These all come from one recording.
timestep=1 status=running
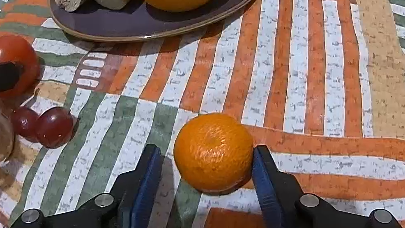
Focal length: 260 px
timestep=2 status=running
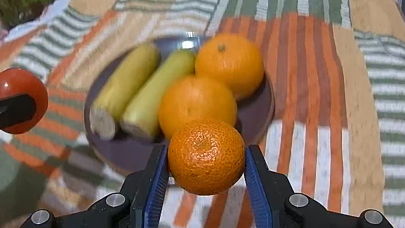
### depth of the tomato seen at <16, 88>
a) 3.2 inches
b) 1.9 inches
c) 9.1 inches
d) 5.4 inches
d)

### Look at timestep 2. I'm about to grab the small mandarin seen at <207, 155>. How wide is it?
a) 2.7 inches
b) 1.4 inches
b)

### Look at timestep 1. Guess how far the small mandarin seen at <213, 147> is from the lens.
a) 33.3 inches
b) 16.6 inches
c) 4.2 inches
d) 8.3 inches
c)

